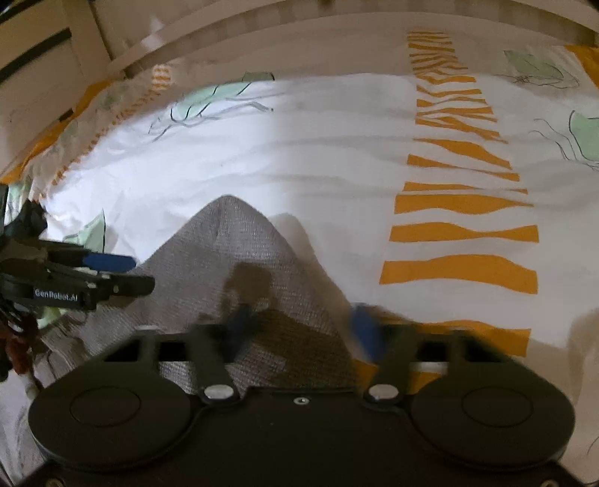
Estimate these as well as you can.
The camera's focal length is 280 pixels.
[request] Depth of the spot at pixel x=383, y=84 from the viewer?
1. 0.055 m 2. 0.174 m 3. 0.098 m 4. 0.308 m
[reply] 4.
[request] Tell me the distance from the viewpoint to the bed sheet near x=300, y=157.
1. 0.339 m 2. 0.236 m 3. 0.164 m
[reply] 2.
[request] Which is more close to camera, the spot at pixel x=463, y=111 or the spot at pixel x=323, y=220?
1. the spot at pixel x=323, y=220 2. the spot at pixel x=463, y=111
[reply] 1.
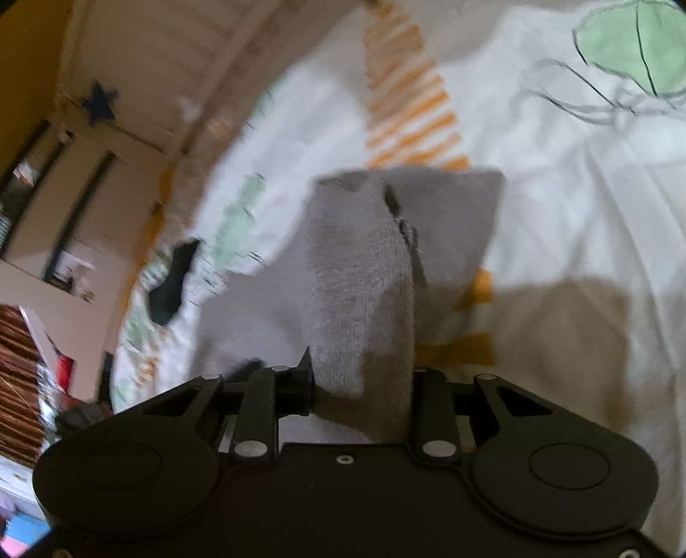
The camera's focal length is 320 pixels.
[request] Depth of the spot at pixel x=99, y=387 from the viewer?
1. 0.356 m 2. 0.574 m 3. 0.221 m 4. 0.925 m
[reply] 4.
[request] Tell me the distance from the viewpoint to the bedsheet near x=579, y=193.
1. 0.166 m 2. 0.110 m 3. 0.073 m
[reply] 2.
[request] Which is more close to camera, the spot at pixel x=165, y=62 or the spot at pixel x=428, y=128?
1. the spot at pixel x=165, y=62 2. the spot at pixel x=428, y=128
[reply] 2.
